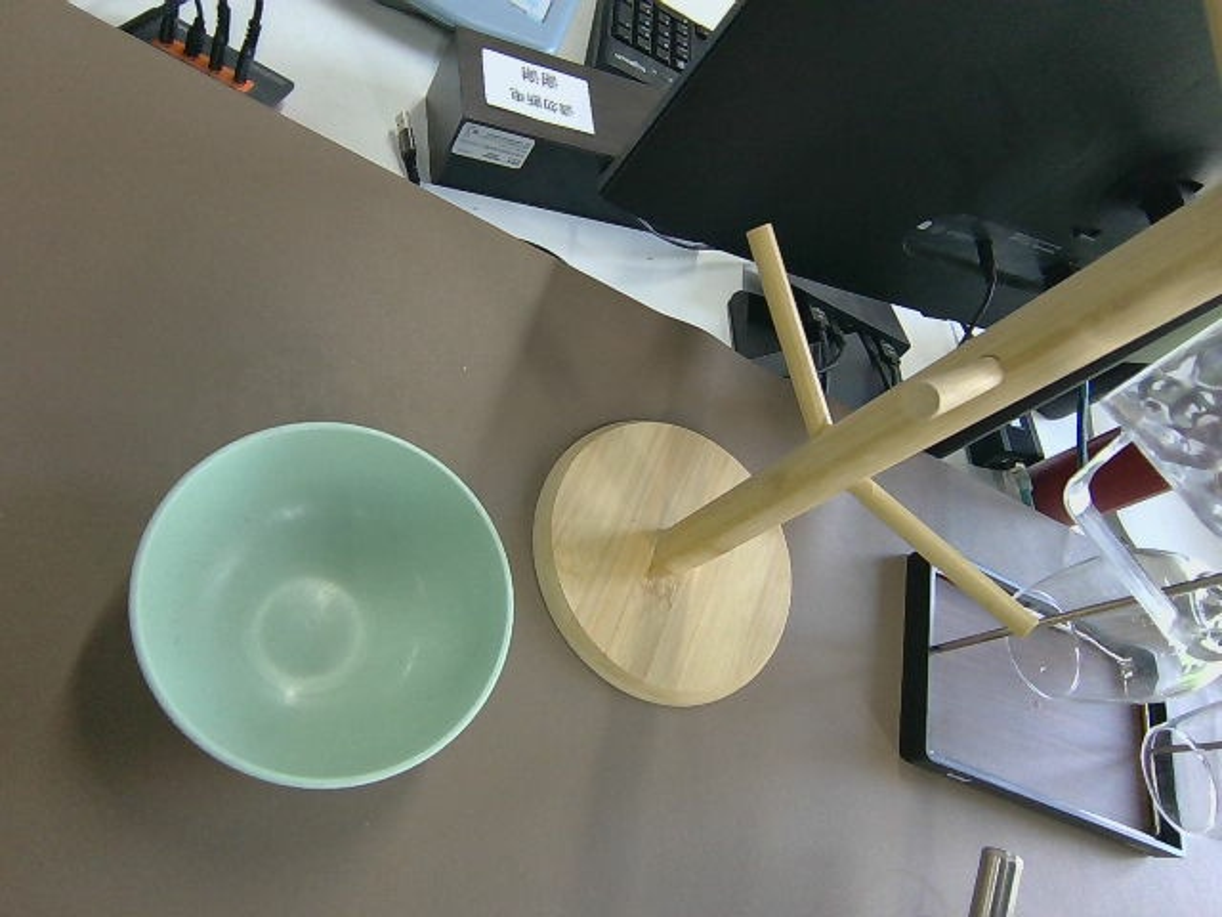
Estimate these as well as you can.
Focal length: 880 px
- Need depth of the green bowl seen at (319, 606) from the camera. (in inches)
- 14 inches.
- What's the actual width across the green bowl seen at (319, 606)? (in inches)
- 5 inches.
